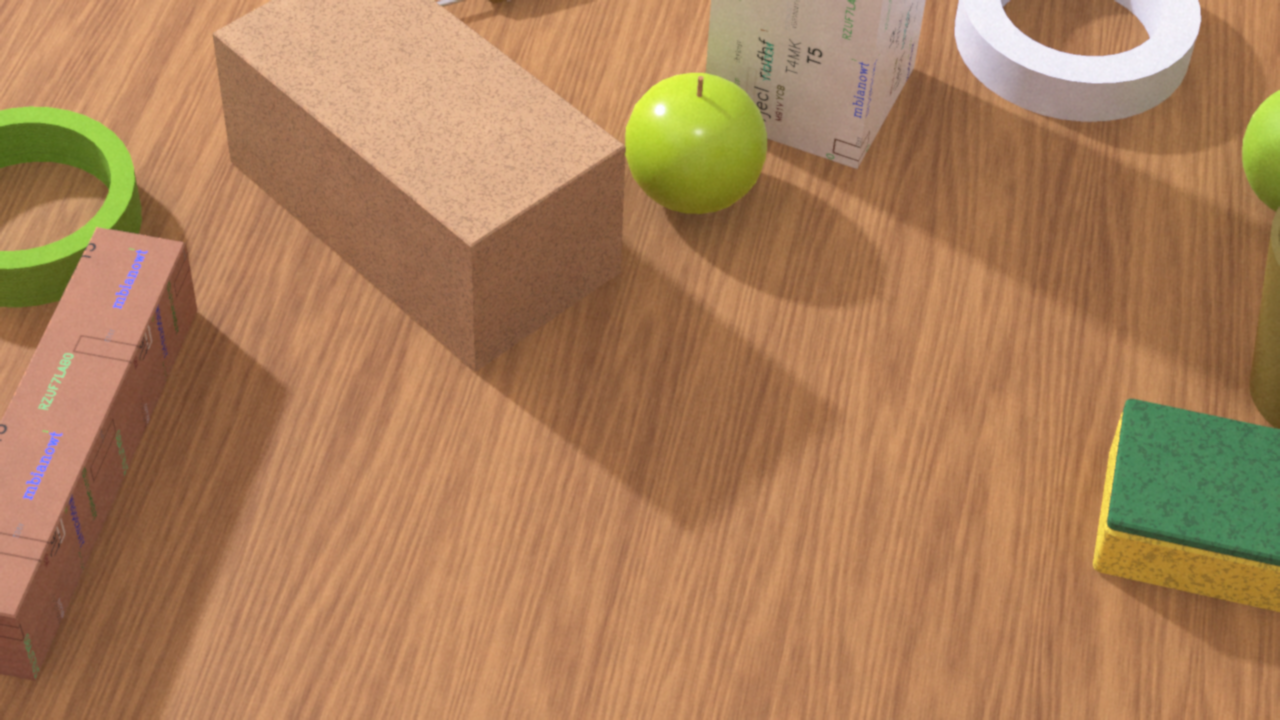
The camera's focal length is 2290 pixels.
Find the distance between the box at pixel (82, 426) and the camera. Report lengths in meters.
Approximately 0.863m
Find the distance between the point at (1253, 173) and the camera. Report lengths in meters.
Approximately 0.996m
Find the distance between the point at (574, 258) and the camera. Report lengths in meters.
Approximately 0.945m
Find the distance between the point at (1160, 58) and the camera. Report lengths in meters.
Approximately 1.045m
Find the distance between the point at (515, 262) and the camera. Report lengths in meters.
Approximately 0.914m
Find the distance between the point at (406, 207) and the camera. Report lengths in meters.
Approximately 0.908m
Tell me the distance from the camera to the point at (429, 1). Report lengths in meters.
Approximately 0.973m
